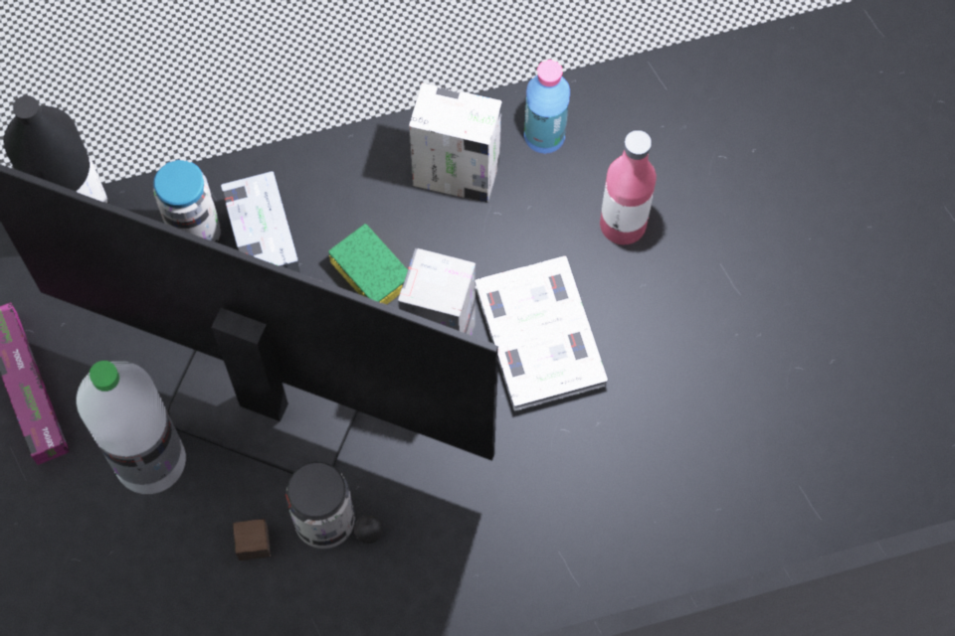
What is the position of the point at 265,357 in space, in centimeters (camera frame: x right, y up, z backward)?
(-24.0, -4.4, -209.0)

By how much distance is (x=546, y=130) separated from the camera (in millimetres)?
2373

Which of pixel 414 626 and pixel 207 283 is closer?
pixel 207 283

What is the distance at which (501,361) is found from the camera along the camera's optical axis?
2301 mm

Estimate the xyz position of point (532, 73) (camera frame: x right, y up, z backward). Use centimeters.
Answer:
(10.5, 46.4, -349.7)

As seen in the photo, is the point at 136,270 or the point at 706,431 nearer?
the point at 136,270

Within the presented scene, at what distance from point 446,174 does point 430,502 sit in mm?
422

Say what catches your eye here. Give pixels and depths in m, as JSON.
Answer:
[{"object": "jar", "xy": [186, 200], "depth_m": 2.237}, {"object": "bottle", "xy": [546, 108], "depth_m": 2.320}]

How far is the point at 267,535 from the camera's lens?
2.22 m

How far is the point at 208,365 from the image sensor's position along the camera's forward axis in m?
2.31

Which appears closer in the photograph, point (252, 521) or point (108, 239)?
point (108, 239)

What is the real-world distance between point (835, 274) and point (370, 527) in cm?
68.1

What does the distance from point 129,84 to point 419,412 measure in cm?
157.8

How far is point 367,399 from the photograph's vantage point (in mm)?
2157

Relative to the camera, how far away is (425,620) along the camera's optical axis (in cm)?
220.3

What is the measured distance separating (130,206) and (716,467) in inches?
32.49

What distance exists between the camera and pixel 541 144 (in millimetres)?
2410

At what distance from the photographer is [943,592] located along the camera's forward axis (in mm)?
2116
